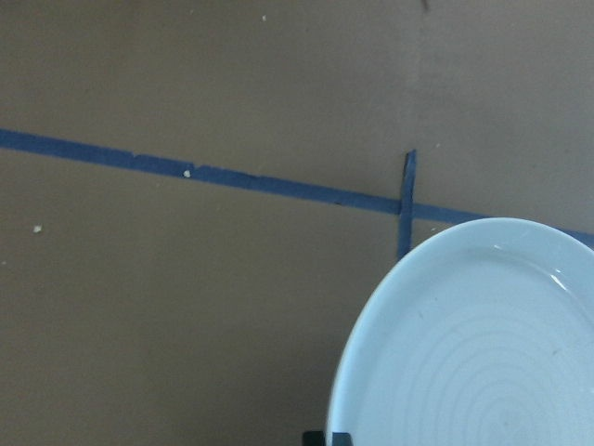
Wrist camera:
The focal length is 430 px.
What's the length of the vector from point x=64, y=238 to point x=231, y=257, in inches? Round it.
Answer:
Approx. 3 in
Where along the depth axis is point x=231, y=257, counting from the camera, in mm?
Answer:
Approx. 240 mm
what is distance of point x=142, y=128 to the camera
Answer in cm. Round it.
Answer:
Approx. 24 cm
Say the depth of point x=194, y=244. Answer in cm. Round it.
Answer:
Approx. 24 cm
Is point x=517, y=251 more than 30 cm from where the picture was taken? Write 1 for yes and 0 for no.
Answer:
0
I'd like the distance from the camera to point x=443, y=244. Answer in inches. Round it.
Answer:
Approx. 7 in
